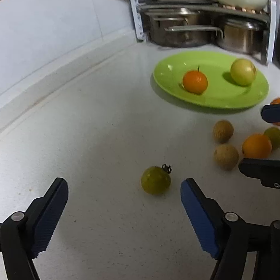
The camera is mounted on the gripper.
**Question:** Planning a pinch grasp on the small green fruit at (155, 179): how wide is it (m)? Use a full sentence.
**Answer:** The span of the small green fruit at (155, 179) from edge to edge is 0.030m.

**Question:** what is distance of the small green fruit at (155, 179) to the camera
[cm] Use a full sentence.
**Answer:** The distance between the lens and the small green fruit at (155, 179) is 16.3cm.

